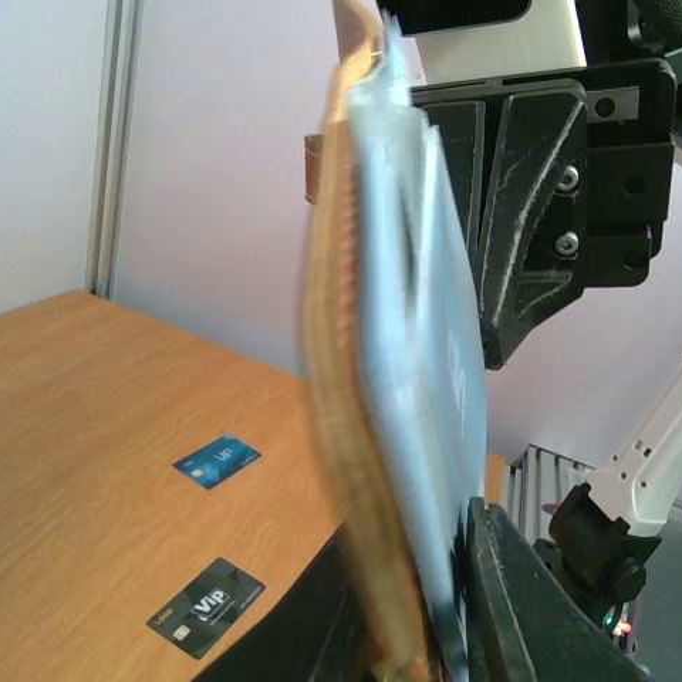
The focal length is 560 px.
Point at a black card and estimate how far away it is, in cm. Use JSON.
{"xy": [205, 610], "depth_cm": 45.2}
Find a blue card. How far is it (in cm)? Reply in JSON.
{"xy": [226, 455], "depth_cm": 62.5}
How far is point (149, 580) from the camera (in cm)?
46.1
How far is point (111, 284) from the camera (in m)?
0.887
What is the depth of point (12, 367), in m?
0.644
